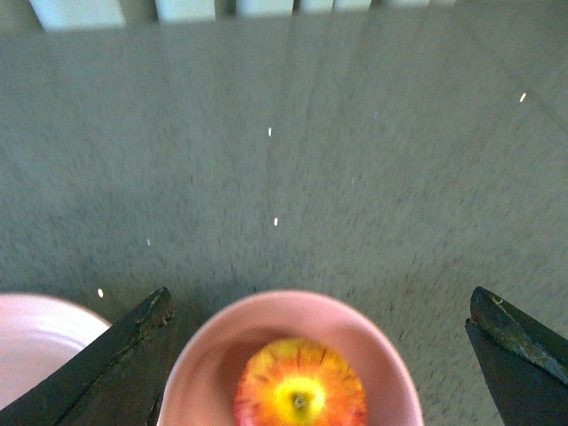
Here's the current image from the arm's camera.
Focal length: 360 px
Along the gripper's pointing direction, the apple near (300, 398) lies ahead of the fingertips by 2.5 cm.
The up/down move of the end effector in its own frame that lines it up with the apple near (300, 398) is 8.9 cm down.
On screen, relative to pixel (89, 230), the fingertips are lower.
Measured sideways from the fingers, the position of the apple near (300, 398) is 0.1 cm left.
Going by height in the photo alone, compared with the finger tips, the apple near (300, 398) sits lower.
